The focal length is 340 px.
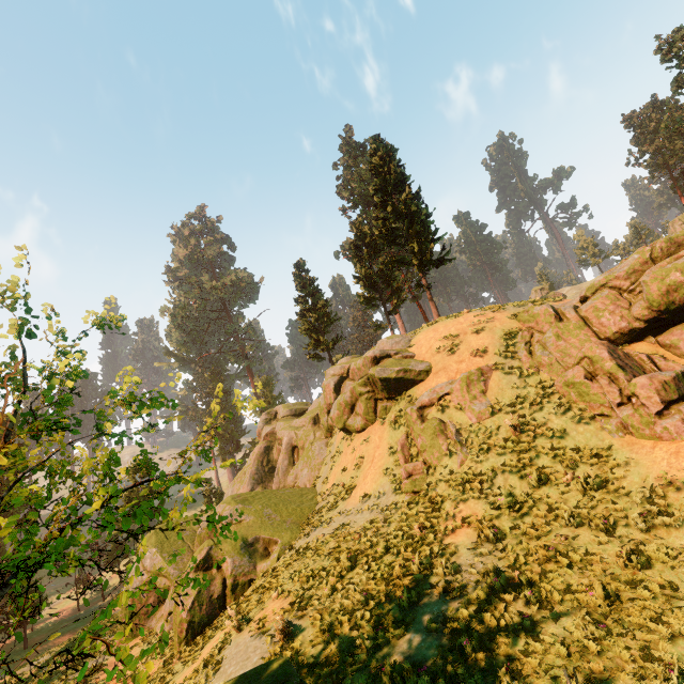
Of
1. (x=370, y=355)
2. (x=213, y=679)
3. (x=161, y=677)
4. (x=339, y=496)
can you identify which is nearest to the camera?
(x=213, y=679)

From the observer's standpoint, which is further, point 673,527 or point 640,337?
point 640,337

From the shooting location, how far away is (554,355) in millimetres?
14227

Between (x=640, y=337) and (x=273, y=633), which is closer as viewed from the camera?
(x=273, y=633)

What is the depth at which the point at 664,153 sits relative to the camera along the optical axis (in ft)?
183

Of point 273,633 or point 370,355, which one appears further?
point 370,355

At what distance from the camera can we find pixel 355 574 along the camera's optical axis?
11.1m

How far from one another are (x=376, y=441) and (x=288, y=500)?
23.8 feet

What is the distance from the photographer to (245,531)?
58.3 ft

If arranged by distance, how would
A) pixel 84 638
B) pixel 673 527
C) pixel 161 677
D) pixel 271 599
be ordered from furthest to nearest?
pixel 161 677 > pixel 271 599 > pixel 673 527 > pixel 84 638

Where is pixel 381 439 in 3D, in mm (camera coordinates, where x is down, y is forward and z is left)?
(5129, 17938, -2046)

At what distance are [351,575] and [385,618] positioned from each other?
8.26 feet

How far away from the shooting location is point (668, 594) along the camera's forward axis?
6.57 meters

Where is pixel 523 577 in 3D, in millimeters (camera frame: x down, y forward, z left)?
(5494, 7973, -4223)

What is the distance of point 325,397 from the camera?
1011 inches

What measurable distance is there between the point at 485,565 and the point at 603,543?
2.89 m

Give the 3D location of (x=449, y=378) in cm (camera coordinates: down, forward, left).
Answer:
(178, 1653, -519)

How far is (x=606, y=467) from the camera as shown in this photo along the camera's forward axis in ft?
32.8

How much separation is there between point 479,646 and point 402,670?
67.5 inches

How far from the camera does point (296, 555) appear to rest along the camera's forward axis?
14.6 meters

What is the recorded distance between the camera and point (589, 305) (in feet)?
47.1

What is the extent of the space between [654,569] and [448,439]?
7.61 meters

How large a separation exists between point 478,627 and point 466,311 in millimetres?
15847
